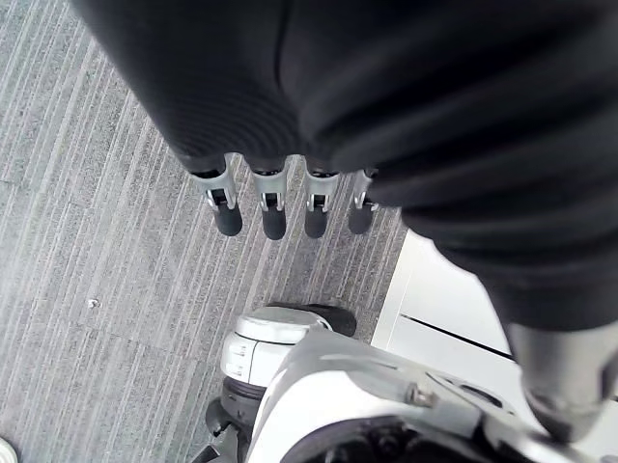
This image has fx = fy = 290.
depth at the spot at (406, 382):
11.3 centimetres
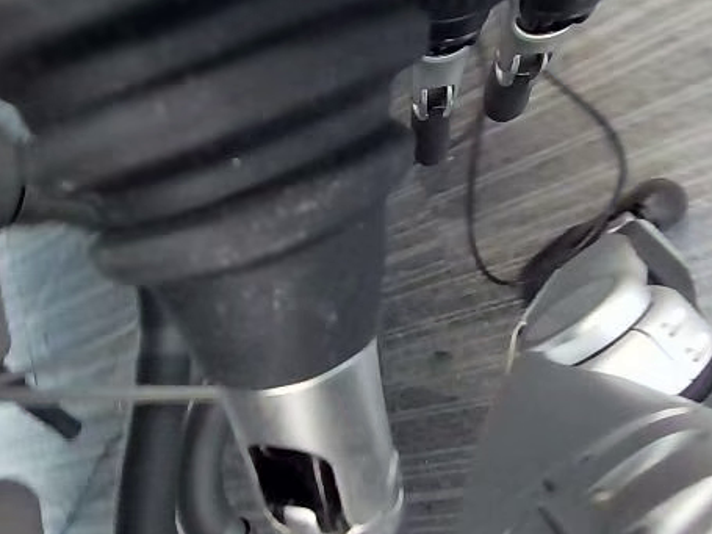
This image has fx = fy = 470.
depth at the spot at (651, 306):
28.5 centimetres
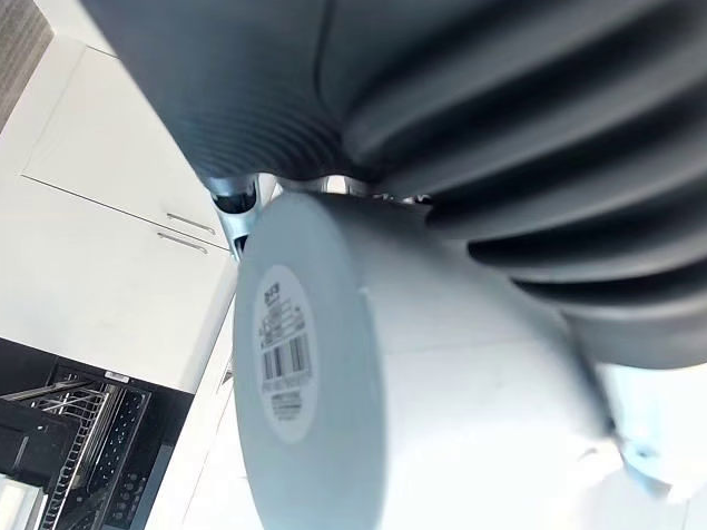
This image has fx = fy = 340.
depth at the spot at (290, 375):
7.8 centimetres
